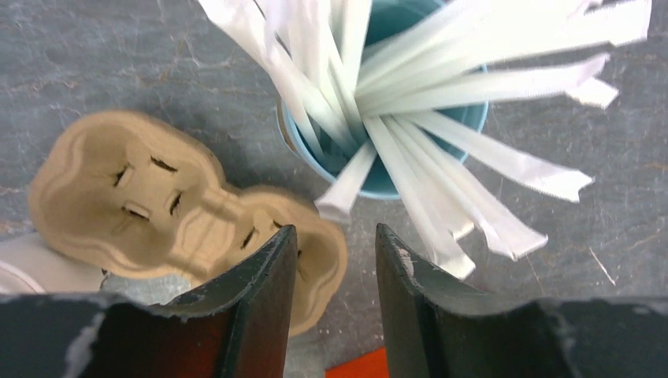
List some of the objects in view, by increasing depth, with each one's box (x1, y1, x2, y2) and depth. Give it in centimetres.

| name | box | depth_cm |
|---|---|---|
| white paper-wrapped straw | [314, 141, 377, 224] | 13.1 |
| white paper-wrapped straw | [566, 78, 619, 109] | 13.6 |
| white paper-wrapped straw | [340, 0, 373, 88] | 17.7 |
| brown cardboard cup carrier | [29, 111, 347, 335] | 26.3 |

